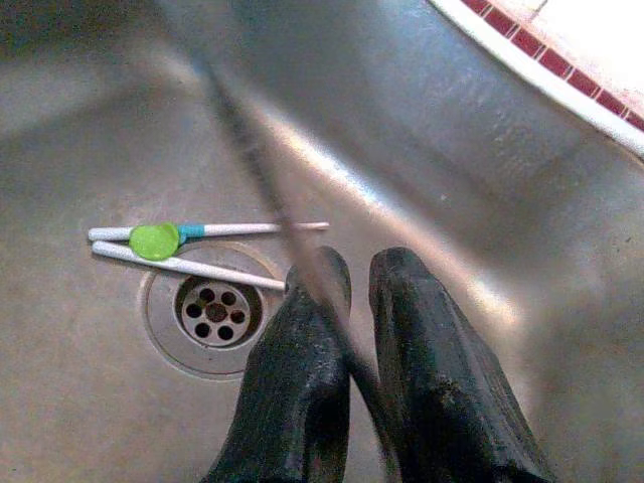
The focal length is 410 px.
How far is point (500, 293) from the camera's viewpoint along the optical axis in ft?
0.926

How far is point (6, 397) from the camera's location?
18.1cm

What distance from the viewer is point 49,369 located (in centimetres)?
19.2

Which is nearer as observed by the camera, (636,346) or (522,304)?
(636,346)

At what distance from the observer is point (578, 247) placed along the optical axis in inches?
9.48

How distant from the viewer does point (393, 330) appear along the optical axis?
0.069 m

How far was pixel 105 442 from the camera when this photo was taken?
18.6 cm

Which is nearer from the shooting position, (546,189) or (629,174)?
(629,174)

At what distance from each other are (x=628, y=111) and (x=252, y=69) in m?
0.235

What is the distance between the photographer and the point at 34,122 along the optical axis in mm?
236

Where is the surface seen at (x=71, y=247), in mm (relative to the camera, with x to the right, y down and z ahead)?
(-136, 6, 220)

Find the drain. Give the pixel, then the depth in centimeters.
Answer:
(211, 311), 23.9 centimeters

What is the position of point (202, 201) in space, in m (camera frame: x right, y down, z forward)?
(-0.078, -0.022, 0.264)

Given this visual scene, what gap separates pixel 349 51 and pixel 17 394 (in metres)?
0.252

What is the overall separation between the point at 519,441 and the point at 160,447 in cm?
18.9

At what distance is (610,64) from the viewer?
268mm

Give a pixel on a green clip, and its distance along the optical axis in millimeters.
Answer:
(156, 239), 238 millimeters

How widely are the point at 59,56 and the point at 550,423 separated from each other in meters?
0.359

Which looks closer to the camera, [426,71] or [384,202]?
[426,71]
